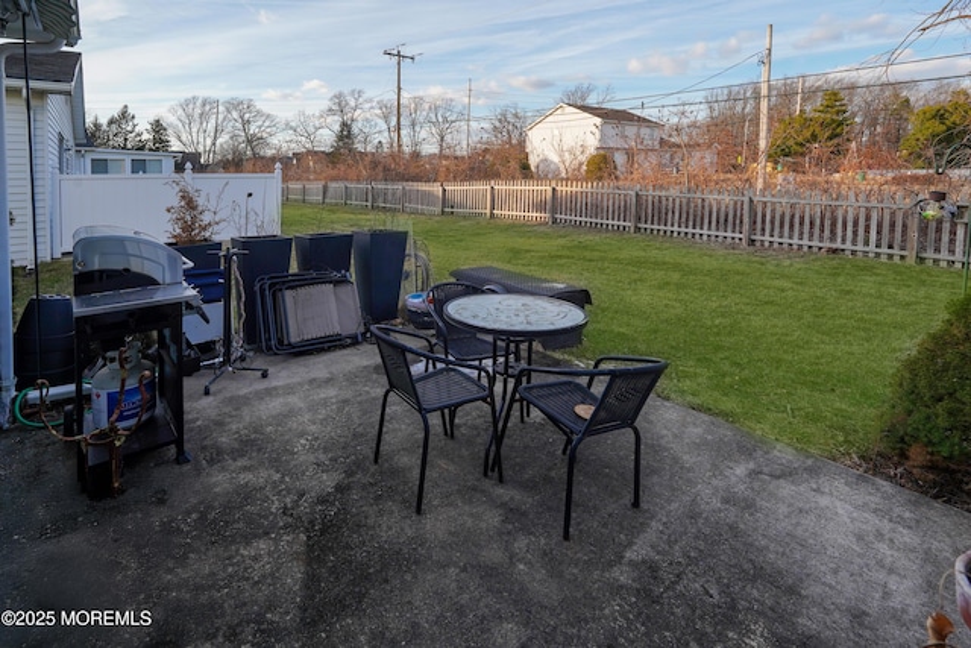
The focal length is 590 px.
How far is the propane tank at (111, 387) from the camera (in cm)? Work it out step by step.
Edge pixels: (130, 342), (130, 427)
Physical size ≈ 39.0 cm
Size in pixels = 427 - 342 = 85 px
Depth = focal length × physical size / size in pixels = 590 × 39.0 / 85 = 270.7 cm
